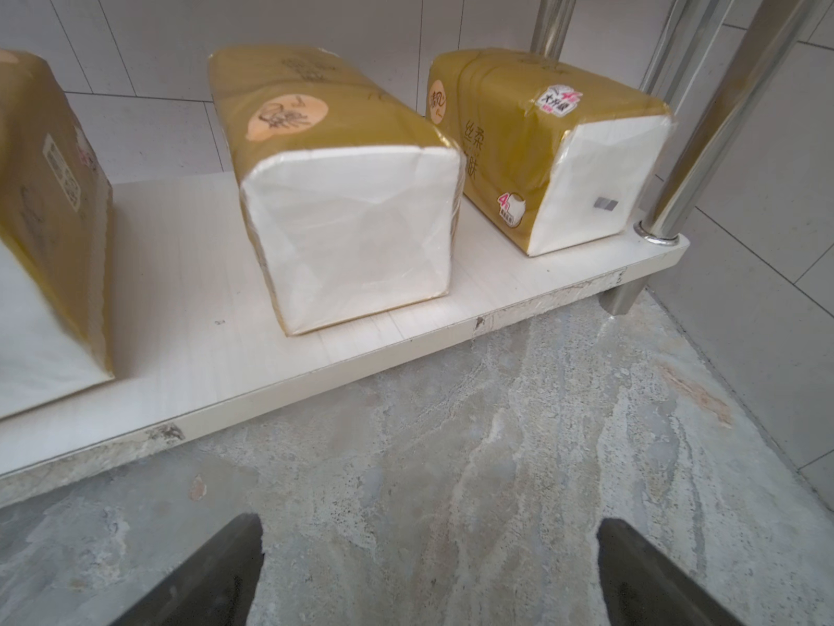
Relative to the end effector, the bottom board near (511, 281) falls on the right.
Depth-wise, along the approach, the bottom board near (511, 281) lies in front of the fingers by 13.1 cm.
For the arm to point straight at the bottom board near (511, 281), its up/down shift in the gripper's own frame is 2.1 cm up.
